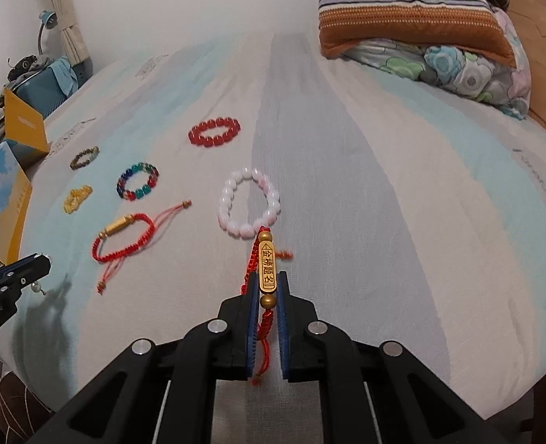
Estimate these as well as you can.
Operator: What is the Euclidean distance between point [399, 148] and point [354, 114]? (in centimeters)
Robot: 11.5 cm
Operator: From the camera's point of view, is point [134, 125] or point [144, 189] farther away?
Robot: point [134, 125]
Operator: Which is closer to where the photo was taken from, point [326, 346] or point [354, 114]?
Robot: point [326, 346]
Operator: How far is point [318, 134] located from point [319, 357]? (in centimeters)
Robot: 29.6 cm
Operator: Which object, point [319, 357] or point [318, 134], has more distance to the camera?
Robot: point [318, 134]
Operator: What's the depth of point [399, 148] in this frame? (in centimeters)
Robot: 28.4 cm
